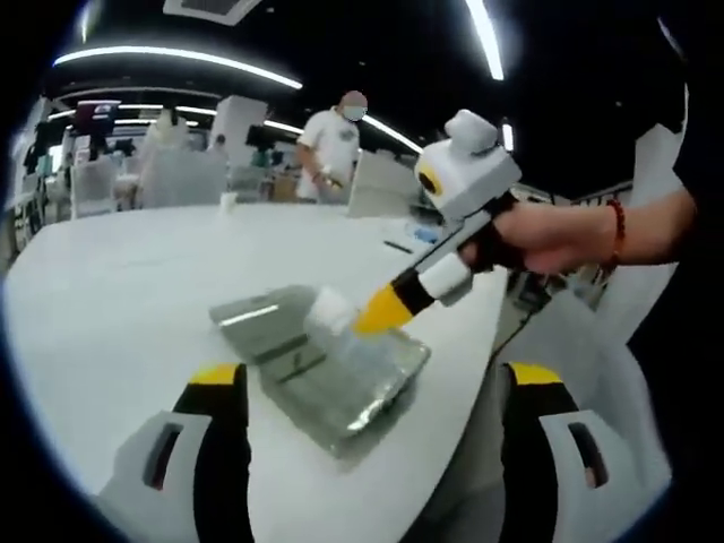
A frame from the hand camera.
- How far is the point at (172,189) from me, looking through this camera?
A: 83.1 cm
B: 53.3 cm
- A
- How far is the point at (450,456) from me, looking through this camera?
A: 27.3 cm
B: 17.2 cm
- B
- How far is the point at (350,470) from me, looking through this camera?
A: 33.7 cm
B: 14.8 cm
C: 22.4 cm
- B
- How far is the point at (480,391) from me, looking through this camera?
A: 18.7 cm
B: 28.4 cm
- B
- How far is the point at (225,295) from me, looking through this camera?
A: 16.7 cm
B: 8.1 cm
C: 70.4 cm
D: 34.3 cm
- D
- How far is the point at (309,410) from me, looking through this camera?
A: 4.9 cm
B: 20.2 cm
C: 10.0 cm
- B
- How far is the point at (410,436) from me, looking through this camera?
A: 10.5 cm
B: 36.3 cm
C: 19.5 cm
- C
